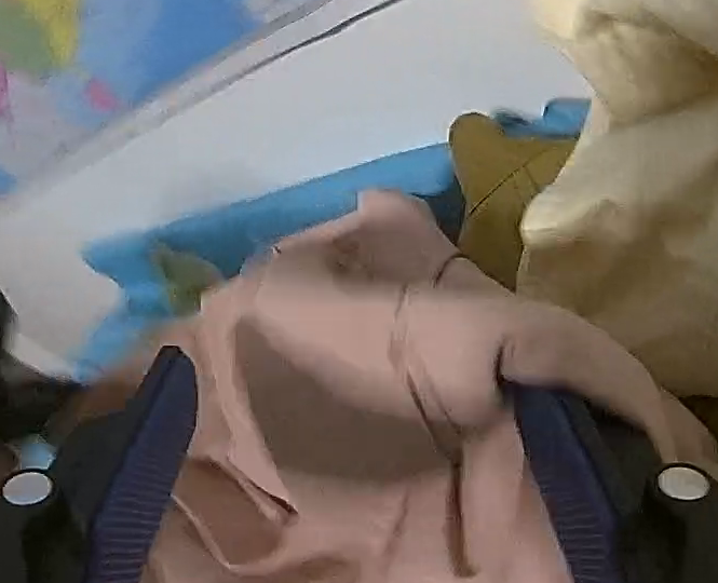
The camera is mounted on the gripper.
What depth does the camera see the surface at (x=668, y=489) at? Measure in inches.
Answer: roughly 3.0 inches
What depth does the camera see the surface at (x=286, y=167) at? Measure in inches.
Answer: roughly 17.7 inches
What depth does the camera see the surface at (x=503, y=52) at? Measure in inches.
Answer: roughly 11.6 inches
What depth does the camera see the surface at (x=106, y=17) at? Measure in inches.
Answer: roughly 14.0 inches
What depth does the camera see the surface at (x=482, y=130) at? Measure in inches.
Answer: roughly 11.4 inches
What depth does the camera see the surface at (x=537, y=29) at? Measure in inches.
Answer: roughly 10.8 inches
